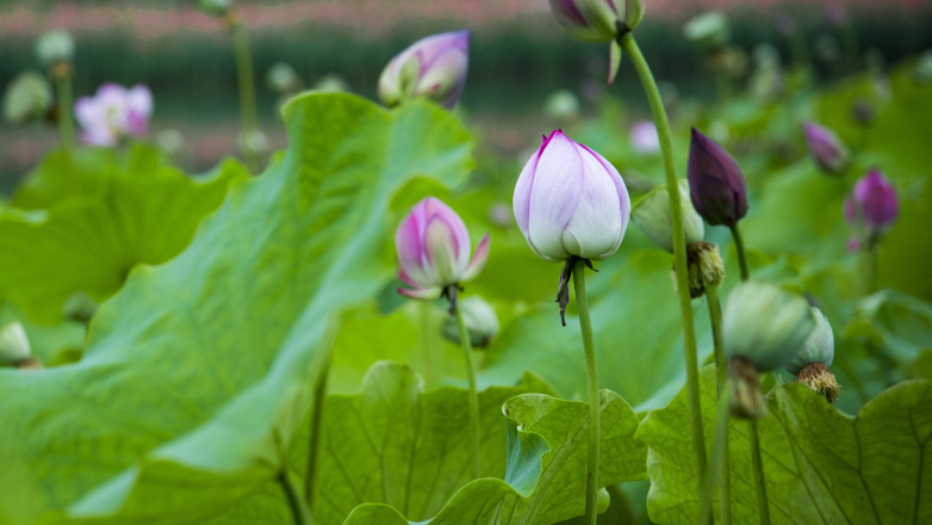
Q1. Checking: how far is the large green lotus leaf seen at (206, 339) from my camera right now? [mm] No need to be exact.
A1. 845 mm.

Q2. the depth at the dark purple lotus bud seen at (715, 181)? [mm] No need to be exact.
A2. 863 mm.

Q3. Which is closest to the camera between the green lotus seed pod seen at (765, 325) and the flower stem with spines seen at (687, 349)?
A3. The green lotus seed pod.

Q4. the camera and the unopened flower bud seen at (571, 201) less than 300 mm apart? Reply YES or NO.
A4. NO.

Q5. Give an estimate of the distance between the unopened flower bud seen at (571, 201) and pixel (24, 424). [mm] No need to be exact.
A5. 409 mm.

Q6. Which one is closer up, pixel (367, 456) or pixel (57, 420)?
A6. Pixel (57, 420).

